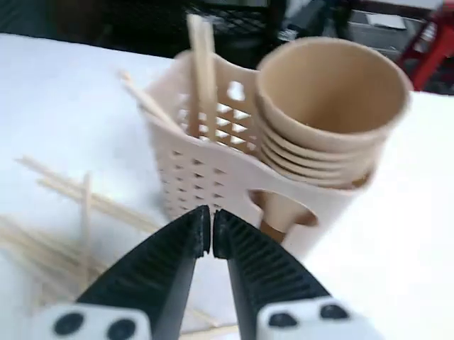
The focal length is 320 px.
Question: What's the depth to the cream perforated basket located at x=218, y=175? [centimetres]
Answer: approx. 20.1cm

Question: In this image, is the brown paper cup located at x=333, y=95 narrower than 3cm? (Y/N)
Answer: N

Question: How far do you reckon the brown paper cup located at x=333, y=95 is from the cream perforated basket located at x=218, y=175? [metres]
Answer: approx. 0.082m

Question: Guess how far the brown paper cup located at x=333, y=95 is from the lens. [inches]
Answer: approx. 7.3in

